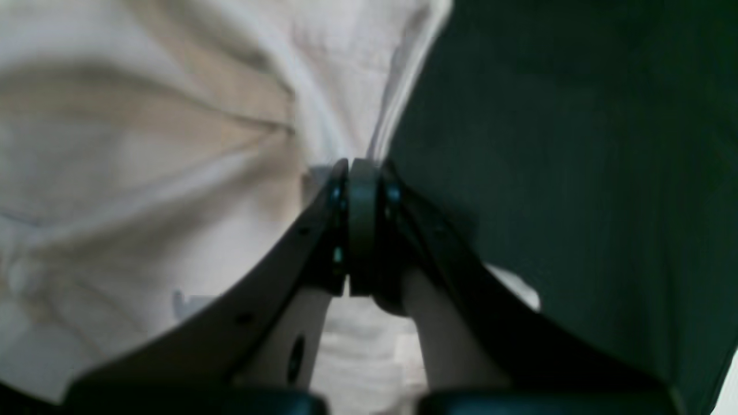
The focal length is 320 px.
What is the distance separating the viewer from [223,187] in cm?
16.1

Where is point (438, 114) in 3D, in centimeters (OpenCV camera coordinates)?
(3.5, -4.8, 16.3)

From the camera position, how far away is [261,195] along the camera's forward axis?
0.16m

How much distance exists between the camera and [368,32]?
15.1 cm

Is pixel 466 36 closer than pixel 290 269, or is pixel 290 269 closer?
pixel 290 269

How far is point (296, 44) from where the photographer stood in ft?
0.49

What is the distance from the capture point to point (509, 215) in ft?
0.59

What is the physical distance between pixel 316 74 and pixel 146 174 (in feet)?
0.32

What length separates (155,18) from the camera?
0.14 meters

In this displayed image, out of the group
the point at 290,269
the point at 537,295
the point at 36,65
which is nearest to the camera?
the point at 290,269

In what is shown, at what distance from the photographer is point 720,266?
0.20 meters

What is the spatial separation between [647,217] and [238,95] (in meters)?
0.24

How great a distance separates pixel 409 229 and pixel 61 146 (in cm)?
17.6

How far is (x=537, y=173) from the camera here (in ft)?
0.58

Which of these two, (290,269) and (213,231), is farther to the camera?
(213,231)

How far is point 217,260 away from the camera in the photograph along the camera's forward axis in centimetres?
17.0

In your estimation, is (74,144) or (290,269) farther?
(74,144)

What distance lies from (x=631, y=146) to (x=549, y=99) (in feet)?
0.19

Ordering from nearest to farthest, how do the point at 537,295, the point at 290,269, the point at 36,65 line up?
the point at 290,269 → the point at 36,65 → the point at 537,295

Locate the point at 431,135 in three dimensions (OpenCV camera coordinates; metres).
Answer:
(0.032, -0.038, 0.165)

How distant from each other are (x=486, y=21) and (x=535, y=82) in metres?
0.04

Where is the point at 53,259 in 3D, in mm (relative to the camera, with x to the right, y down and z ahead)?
(-165, 27, 162)

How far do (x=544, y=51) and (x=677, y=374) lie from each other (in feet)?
0.82
